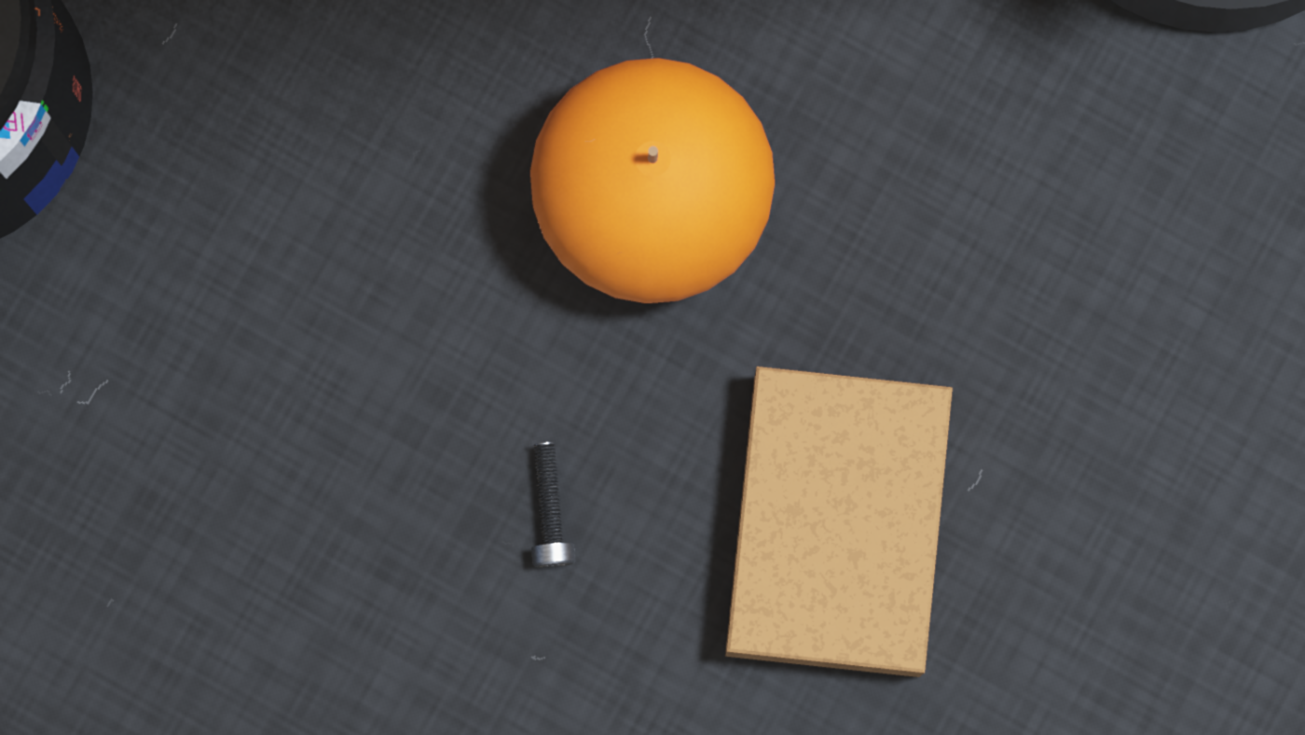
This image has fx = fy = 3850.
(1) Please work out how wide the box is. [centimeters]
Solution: around 5.2 cm
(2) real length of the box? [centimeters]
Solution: around 7.6 cm
